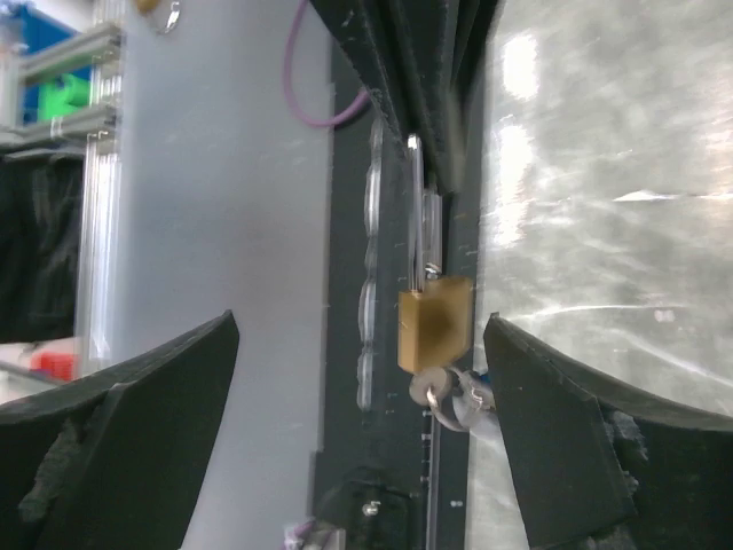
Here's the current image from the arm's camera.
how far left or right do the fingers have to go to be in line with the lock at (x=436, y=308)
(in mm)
25 millimeters right
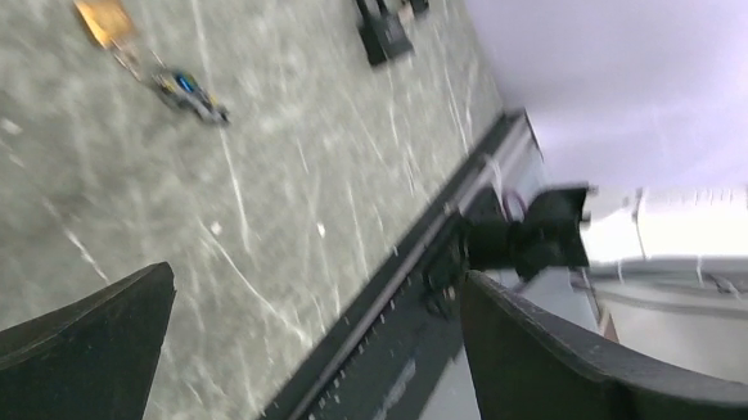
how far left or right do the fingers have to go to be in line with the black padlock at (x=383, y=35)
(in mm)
49 millimeters right
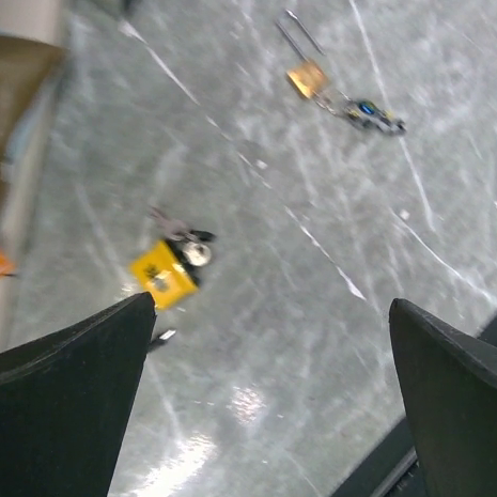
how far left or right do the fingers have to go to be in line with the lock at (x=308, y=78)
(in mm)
21 millimeters right
